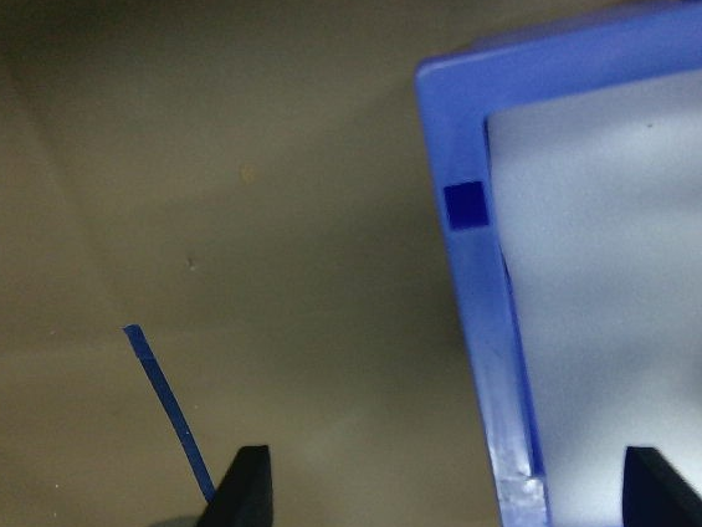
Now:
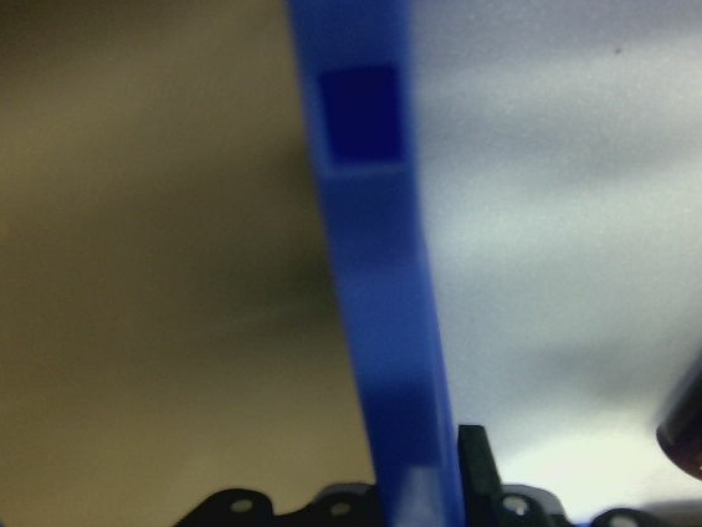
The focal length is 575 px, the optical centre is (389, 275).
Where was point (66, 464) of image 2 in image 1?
[264, 396]
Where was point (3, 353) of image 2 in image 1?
[235, 288]
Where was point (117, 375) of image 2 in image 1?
[322, 321]
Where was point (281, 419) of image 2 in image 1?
[455, 382]
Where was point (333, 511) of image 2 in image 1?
on the gripper
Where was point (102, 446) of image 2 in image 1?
[296, 384]
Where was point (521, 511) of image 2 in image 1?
on the gripper
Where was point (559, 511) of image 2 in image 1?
on the gripper
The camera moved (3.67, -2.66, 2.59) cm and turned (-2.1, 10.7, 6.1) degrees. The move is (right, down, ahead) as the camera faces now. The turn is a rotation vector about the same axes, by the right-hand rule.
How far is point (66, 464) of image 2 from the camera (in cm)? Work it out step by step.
In image 1: (264, 396)
Lens distortion: small
Corrected for the turn = (264, 396) rotated by (2.1, -10.7, -6.1) degrees = (161, 400)
Shift in x = 161 - 66 = 95 px
Pixels from centre = 161 - 389 = -228 px
Depth = (focal length * move right - pixels from centre * move ahead) / shift = (575 * 3.67 - (-228) * 2.59) / 95 = (2110.25 - (-590.52)) / 95 = 2700.77 / 95 = 28.4 cm
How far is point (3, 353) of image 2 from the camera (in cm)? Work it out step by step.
In image 1: (235, 288)
Lens distortion: small
Corrected for the turn = (235, 288) rotated by (2.1, -10.7, -6.1) degrees = (114, 291)
Shift in x = 114 - 3 = 111 px
Pixels from centre = 114 - 389 = -275 px
Depth = (focal length * move right - pixels from centre * move ahead) / shift = (575 * 3.67 - (-275) * 2.59) / 111 = (2110.25 - (-712.25)) / 111 = 2822.5 / 111 = 25.4 cm
